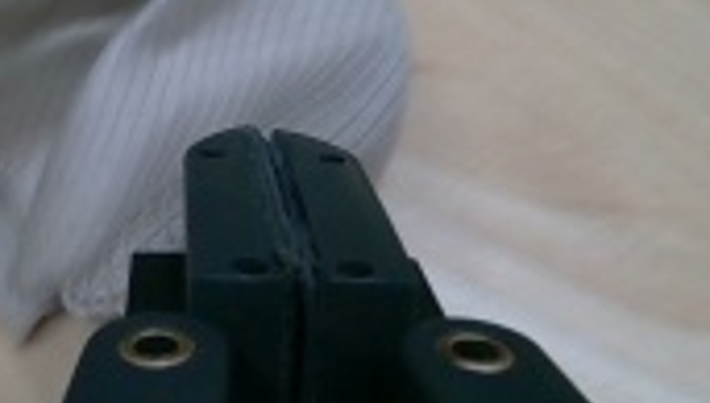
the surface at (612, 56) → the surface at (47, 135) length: 13.1 cm
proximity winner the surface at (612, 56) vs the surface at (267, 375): The surface at (267, 375)
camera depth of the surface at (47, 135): 17.6 cm
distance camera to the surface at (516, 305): 18.3 cm
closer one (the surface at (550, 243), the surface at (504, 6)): The surface at (550, 243)
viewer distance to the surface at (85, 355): 6.8 cm
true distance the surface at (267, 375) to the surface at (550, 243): 12.1 cm
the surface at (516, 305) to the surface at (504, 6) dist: 8.0 cm
